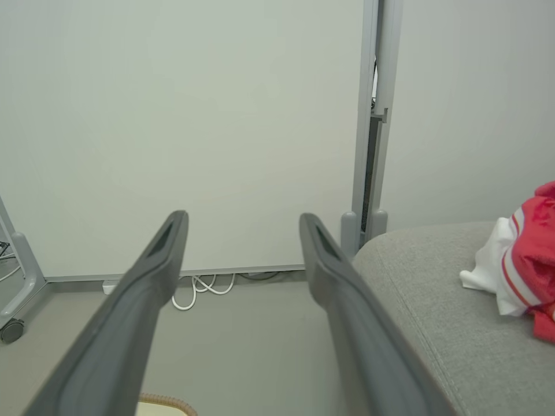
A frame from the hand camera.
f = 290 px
Question: how far away is the seat @ 433,307 from the camera in this shot
(Unit: mm)
Answer: 328 mm.

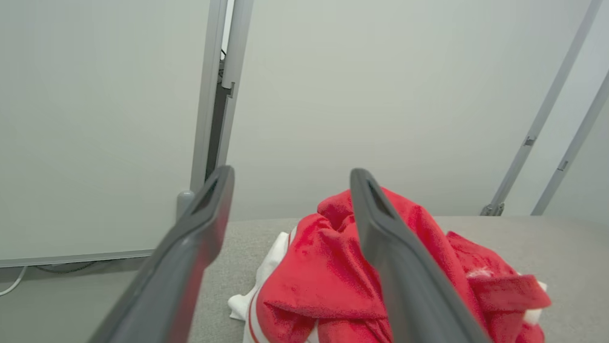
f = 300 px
Question: how far away is pixel 348,234 from the camera in this shot
(Unit: mm)
Answer: 238 mm.

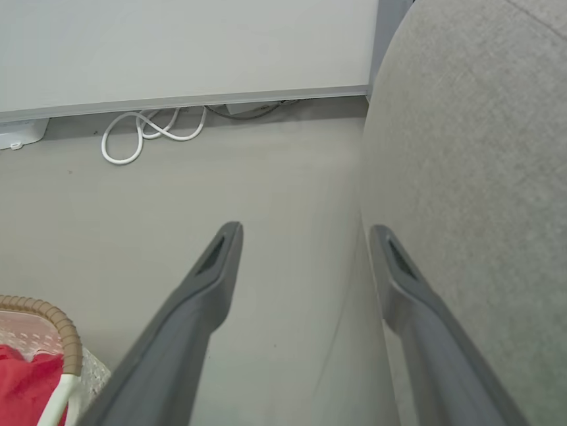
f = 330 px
Question: how far away is the seat @ 548,179 from the camera in this shot
(Unit: mm)
Answer: 98 mm.

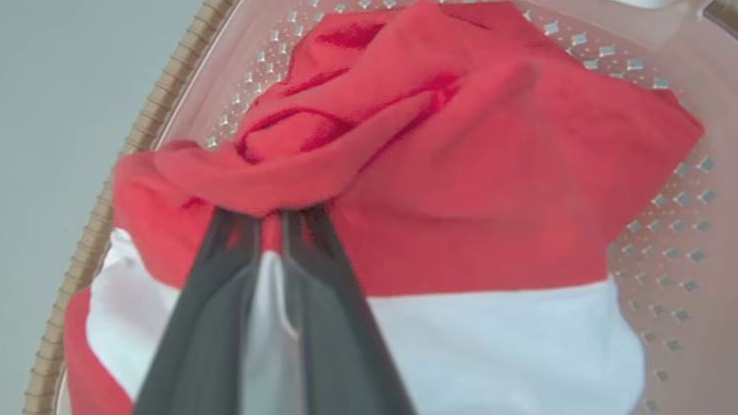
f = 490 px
Question: how far away is pixel 732,279 from the camera in this shot
(Unit: mm)
Answer: 202 mm.

